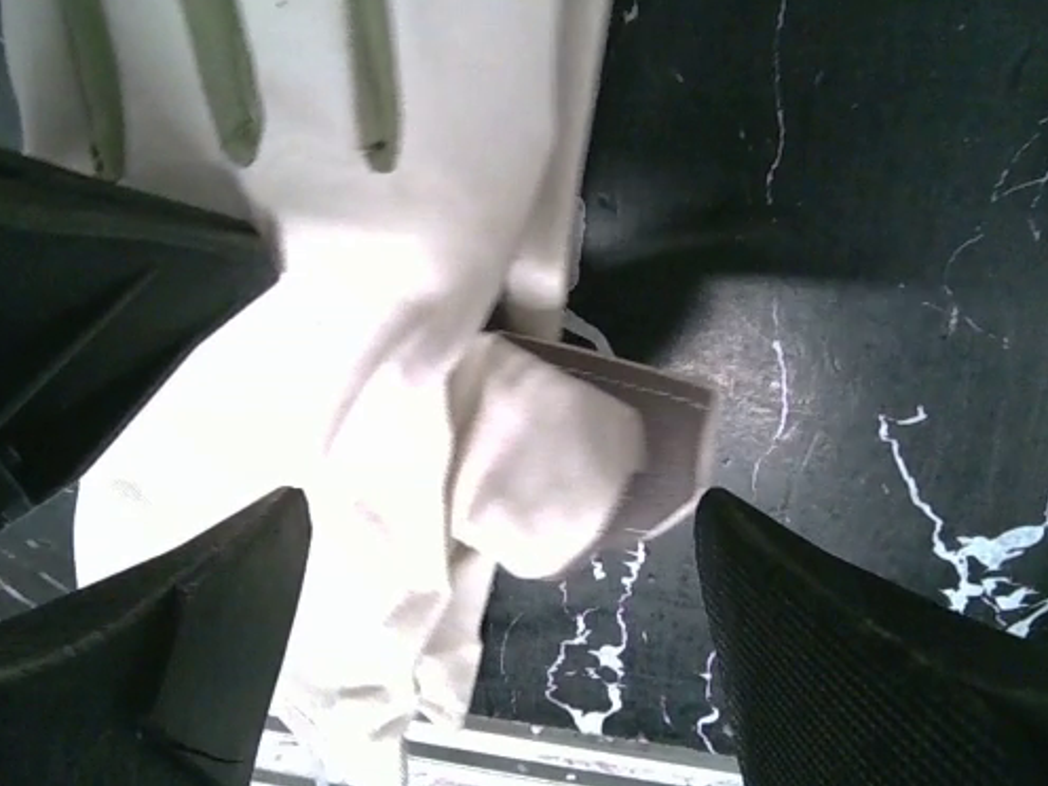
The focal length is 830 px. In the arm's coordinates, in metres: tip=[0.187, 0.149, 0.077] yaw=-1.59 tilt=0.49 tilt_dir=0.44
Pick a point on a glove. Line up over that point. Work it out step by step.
Glove: at (343, 64)
Spot straight below the gripper: (519, 471)
Gap right in the image: about -0.047 m
Gap up in the image: about 0.071 m
Image right, in the arm's axes = (cos(yaw), sin(yaw)) = (cos(-1.59), sin(-1.59)) = (-0.019, -1.000)
Image up, in the arm's axes = (-sin(yaw), cos(yaw)) = (1.000, -0.019)
Move = gap right * image right + gap up * image up = -0.047 * (-0.019, -1.000) + 0.071 * (1.000, -0.019) = (0.072, 0.046) m
New position = tip + move = (0.187, 0.149) + (0.072, 0.046) = (0.259, 0.195) m
Length of the move = sqrt(0.072^2 + 0.046^2) = 0.085 m
Lined up to begin with (within 0.02 m)? 0.085 >= 0.02, so no
